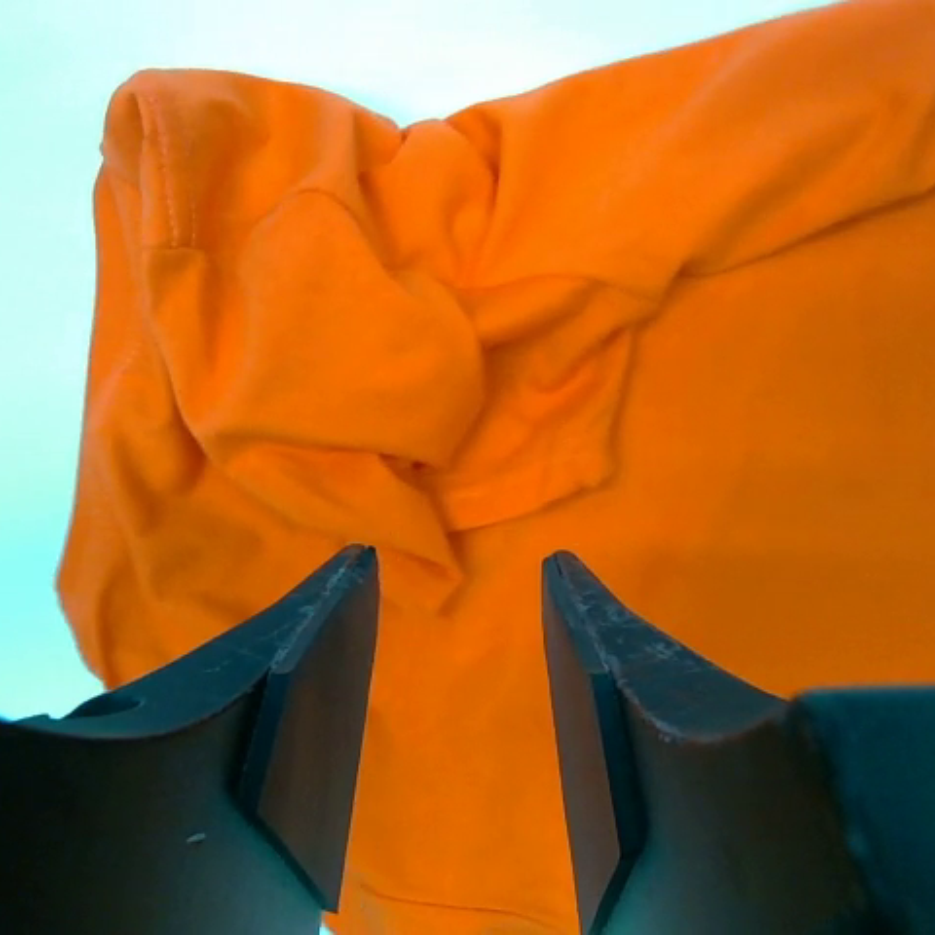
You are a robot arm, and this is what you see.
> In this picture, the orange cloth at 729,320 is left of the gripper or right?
right
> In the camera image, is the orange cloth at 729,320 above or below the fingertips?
above
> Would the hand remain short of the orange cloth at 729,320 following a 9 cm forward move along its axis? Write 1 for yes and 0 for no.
1
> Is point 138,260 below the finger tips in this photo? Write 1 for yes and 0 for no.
0
